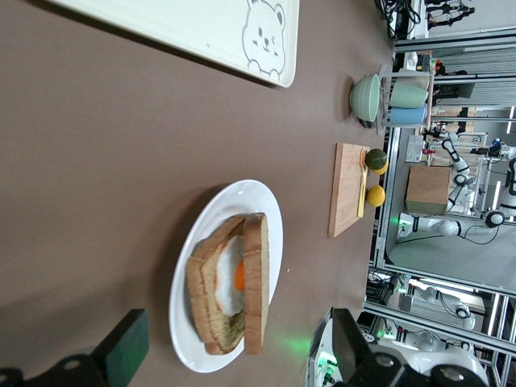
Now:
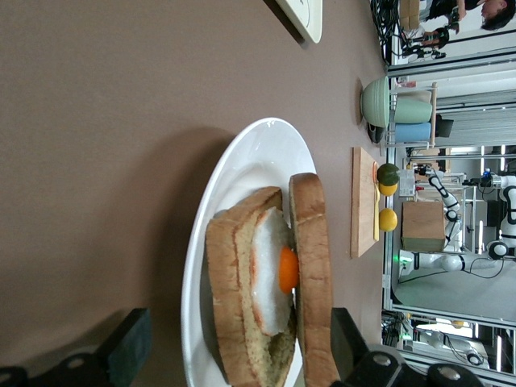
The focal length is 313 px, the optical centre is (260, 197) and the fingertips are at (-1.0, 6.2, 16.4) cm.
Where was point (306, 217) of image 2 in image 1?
[249, 252]
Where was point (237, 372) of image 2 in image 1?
[205, 336]
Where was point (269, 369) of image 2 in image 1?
[228, 334]
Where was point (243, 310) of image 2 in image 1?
[208, 305]
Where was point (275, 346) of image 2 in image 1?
[235, 319]
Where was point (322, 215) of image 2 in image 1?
[258, 251]
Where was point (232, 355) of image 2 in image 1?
[202, 328]
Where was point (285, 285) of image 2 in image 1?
[239, 287]
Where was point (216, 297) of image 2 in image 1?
[192, 298]
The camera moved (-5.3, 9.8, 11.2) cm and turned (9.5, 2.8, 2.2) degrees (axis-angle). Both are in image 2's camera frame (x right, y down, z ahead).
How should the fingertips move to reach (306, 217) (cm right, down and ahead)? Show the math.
Match in image 1: (249, 252)
Lens distortion: small
Corrected for the turn = (249, 252) rotated by (-9.5, -2.8, -2.2) degrees = (236, 309)
Parallax in y = 309 − 217 = 92 px
Pixels from centre = 309 − 197 = 112 px
Depth = (focal length × move down − pixels from centre × move ahead) ÷ parallax = (313 × 9.8 − 112 × 11.2) ÷ 92 = (3067.4 − 1254.4) ÷ 92 = 1813 ÷ 92 = 19.7 cm
Right of the camera = (x − centre x) × depth ÷ focal length = (306 − 260) × 19.7 ÷ 313 = 2.9 cm
Down from the camera = (y − centre y) × depth ÷ focal length = (217 − 197) × 19.7 ÷ 313 = 1.3 cm
From the fingertips = (right, down, depth) − fingertips = (2.9, 1.3, 19.7) − (-1.0, 6.2, 16.4) = (3.9, -4.9, 3.3) cm
Between the fingers? no
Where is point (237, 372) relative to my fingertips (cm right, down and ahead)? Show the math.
Match in image 1: (205, 336)
Lens distortion: small
Corrected for the turn = (205, 336) rotated by (-9.5, -2.8, -2.2) degrees = (190, 408)
Parallax in x = 190 − 237 = -47 px
Pixels from centre = 190 − 260 = -70 px
Depth = (focal length × move right − pixels from centre × move ahead) ÷ parallax = (313 × (-5.3) − (-70) × 11.2) ÷ (-47) = (-1658.9 − (-784)) ÷ (-47) = -874.9 ÷ (-47) = 18.6 cm
Right of the camera = (x − centre x) × depth ÷ focal length = (237 − 260) × 18.6 ÷ 313 = -1.4 cm
Down from the camera = (y − centre y) × depth ÷ focal length = (372 − 197) × 18.6 ÷ 313 = 10.4 cm
From the fingertips = (right, down, depth) − fingertips = (-1.4, 10.4, 18.6) − (-1.0, 6.2, 16.4) = (-0.4, 4.2, 2.2) cm
Between the fingers? no
